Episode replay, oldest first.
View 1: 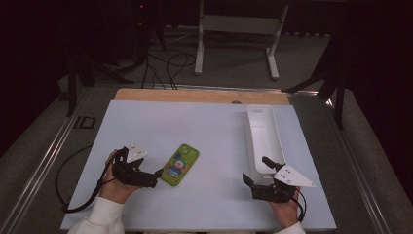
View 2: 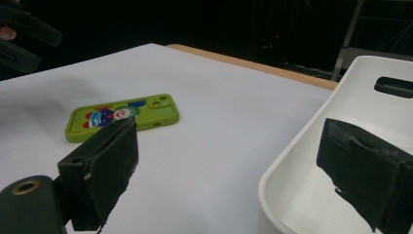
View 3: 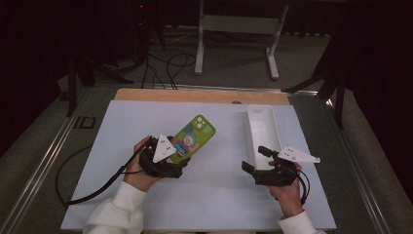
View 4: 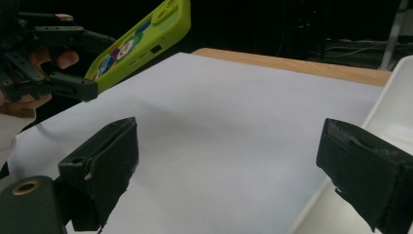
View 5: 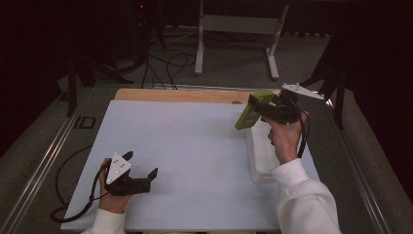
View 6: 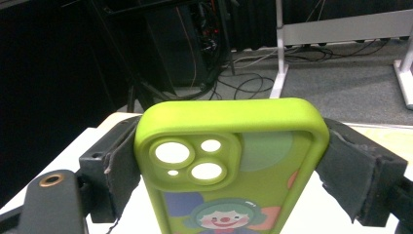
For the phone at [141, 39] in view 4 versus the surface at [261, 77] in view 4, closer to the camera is the phone at [141, 39] in view 4.
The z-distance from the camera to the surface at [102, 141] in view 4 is 7.1 cm.
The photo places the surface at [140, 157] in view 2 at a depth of 25.2 cm.
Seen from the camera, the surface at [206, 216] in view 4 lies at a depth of 22.8 cm.
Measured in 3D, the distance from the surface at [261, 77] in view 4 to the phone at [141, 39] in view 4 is 29.8 cm.
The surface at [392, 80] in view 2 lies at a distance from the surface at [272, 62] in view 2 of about 182.0 cm.
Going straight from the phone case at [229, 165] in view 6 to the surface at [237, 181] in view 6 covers 1.3 cm.
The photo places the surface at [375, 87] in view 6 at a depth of 138.1 cm.
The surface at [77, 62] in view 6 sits 123.7 cm from the camera.
